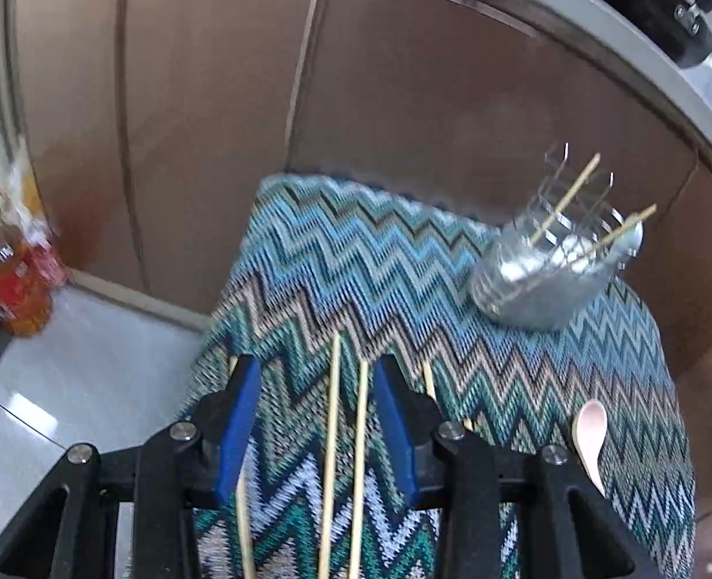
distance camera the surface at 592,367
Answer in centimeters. 33.0 cm.
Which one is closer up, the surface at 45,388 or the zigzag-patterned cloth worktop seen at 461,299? The zigzag-patterned cloth worktop seen at 461,299.
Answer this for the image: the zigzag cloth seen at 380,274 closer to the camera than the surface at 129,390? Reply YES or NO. YES.
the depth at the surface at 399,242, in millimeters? 372 mm.
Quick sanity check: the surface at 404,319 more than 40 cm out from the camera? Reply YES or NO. NO.
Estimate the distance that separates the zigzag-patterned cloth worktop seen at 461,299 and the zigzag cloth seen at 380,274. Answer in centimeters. 8.5 cm.
